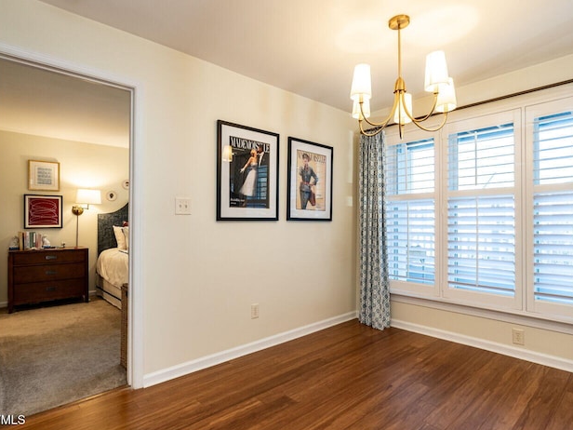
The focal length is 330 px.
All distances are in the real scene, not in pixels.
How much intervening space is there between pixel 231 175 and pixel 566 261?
269cm

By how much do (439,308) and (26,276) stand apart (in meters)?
5.05

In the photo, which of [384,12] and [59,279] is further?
[59,279]

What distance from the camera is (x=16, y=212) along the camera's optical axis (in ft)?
15.1

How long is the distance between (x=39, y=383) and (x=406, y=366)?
2719 mm

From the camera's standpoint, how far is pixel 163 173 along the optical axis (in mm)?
2365

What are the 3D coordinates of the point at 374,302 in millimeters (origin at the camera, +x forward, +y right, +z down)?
(3519, 948, 948)

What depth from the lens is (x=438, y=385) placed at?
2291 millimetres

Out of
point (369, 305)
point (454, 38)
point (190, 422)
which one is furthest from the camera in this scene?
point (369, 305)

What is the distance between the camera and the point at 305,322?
11.0 ft

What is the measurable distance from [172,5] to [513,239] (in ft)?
10.0

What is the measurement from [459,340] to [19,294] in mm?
5245

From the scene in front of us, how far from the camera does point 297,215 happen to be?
3.26 m

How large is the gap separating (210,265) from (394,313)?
2170 mm

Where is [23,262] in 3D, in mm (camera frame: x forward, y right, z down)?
(4288, -3429, 614)

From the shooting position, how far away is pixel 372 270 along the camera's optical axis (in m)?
3.57

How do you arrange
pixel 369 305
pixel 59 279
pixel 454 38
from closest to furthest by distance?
pixel 454 38 → pixel 369 305 → pixel 59 279

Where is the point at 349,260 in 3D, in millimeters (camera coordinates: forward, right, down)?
(3867, 744, 535)

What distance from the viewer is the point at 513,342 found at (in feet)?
9.17

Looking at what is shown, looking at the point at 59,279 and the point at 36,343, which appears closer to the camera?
the point at 36,343

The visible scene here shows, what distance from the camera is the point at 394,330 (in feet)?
11.4

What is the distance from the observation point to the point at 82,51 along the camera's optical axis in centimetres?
204
